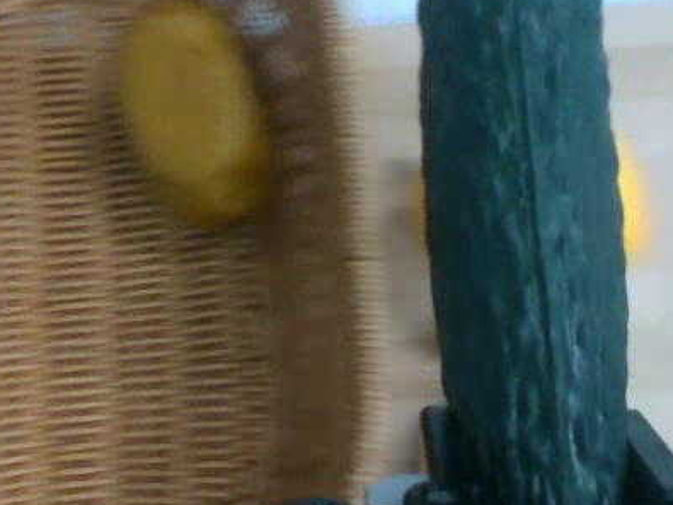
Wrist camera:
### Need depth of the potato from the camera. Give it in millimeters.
383 millimeters

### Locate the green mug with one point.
not visible

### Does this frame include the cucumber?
yes

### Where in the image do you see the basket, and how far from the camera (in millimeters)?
<43, 383>, 418 millimeters

